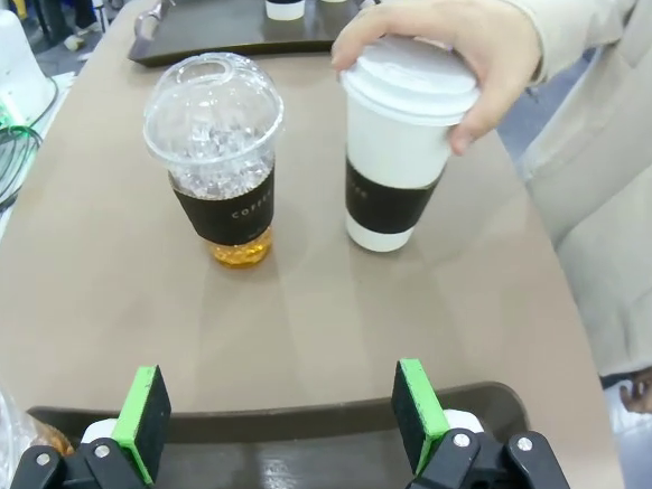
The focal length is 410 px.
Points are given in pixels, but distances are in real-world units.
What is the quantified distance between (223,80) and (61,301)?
0.852 feet

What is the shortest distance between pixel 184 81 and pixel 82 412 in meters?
0.239

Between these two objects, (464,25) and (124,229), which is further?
(124,229)

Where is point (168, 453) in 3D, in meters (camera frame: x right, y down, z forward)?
(-0.114, 0.152, 0.253)

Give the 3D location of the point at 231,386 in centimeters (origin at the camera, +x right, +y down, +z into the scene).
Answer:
(-7.1, 10.7, 28.9)

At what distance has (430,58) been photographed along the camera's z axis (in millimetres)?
242

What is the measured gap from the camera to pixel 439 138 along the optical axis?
0.803 ft

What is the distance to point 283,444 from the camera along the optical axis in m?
0.263

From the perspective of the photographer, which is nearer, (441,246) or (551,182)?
(441,246)

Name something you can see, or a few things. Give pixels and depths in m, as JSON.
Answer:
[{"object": "iced coffee", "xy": [220, 159], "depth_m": 0.217}, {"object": "tray", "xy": [301, 430], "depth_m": 0.262}, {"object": "desk", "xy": [100, 306], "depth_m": 0.320}, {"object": "paper cup", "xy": [390, 165], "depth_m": 0.263}]

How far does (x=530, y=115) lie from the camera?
6.333 ft

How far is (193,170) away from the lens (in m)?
0.224

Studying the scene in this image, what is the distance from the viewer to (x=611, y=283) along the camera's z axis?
0.359 meters

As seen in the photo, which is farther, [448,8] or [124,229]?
[124,229]

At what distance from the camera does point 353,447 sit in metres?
0.264

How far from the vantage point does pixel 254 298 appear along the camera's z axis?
0.332 m

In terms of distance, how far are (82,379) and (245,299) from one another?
158mm

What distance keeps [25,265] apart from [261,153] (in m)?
0.298
